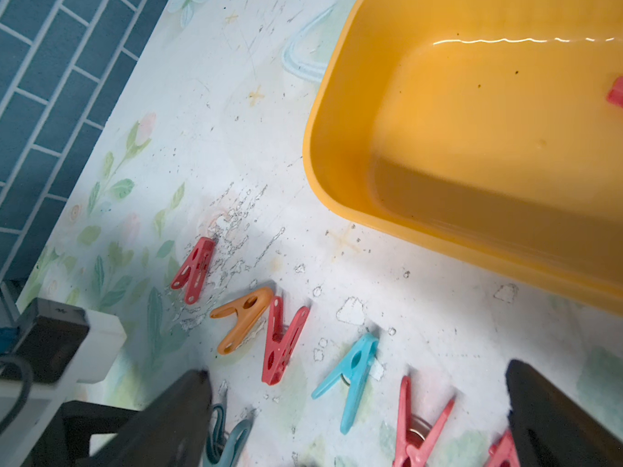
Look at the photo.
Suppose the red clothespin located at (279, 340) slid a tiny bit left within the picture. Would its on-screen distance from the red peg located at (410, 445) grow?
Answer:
yes
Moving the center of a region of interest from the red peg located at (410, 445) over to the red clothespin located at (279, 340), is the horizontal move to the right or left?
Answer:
left
